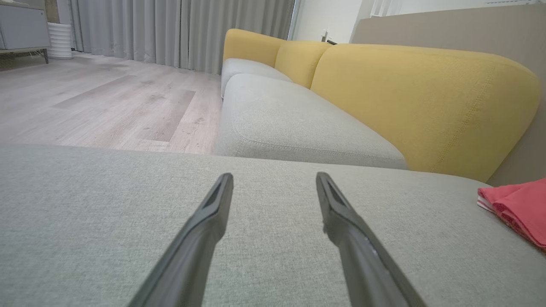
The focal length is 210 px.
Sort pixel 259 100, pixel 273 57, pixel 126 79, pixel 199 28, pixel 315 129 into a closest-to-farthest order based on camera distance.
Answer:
pixel 315 129 → pixel 259 100 → pixel 126 79 → pixel 273 57 → pixel 199 28

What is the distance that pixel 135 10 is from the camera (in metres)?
2.669

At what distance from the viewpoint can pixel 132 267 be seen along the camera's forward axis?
0.460ft

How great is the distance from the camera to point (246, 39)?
2.406 meters

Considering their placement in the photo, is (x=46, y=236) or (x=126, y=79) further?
(x=126, y=79)

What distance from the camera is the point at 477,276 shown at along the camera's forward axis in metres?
0.192

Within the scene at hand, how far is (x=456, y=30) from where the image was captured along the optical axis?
2.863 feet

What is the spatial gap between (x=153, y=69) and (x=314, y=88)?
225.5 cm

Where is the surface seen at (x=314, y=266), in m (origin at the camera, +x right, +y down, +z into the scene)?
(0.034, 0.085, 0.169)

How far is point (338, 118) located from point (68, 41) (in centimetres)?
308.6

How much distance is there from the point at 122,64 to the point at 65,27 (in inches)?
23.67

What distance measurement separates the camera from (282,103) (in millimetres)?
744

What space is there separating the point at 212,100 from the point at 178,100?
31.5 cm

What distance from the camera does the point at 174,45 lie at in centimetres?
297.1

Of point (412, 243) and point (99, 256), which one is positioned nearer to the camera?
point (99, 256)

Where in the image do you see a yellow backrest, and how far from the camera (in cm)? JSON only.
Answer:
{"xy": [418, 98], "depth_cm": 69.0}

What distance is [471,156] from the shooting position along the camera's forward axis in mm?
615

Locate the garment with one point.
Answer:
(515, 206)

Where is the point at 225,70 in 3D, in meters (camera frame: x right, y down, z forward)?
(-0.416, -0.820, 1.849)
